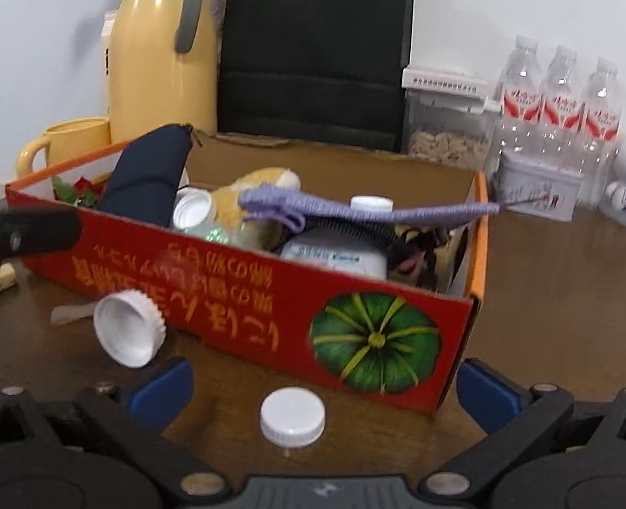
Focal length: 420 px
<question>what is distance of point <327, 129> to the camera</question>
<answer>approx. 52.9 cm</answer>
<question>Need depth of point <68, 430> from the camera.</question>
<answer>approx. 7.5 cm</answer>
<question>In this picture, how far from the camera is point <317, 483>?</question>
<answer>approx. 5.6 cm</answer>
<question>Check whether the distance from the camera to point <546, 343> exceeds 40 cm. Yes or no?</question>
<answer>no</answer>
